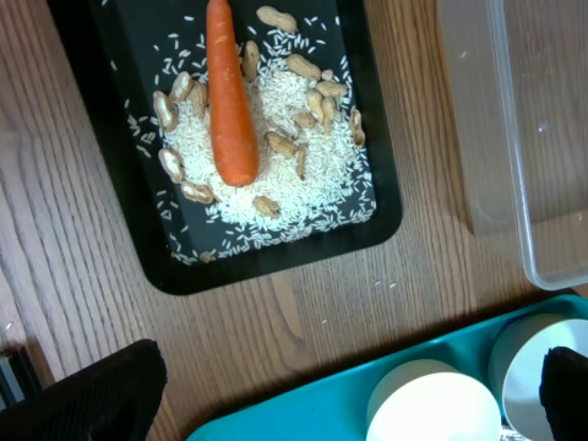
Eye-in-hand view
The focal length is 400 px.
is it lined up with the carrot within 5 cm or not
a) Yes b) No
b
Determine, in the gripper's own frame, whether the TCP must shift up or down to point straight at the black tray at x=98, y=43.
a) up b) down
a
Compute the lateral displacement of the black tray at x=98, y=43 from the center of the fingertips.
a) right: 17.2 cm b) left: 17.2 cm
b
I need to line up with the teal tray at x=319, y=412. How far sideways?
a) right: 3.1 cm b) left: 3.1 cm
b
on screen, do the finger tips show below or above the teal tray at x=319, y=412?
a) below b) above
b
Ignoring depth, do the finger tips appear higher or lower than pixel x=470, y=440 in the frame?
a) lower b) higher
b
